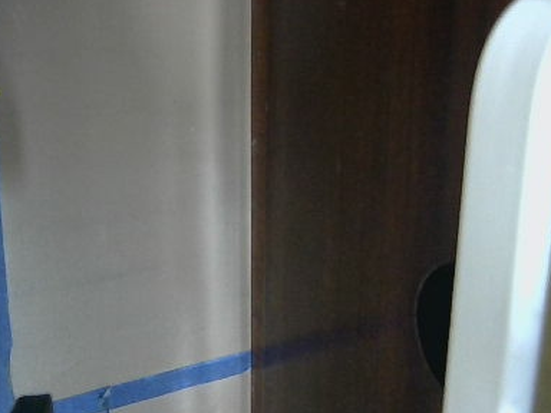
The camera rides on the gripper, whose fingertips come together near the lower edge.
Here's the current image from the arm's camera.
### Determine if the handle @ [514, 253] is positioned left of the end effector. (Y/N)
N.

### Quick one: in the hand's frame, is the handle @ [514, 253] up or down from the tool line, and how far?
Up 48 mm.

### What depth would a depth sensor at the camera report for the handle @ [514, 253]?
Approximately 112 mm.

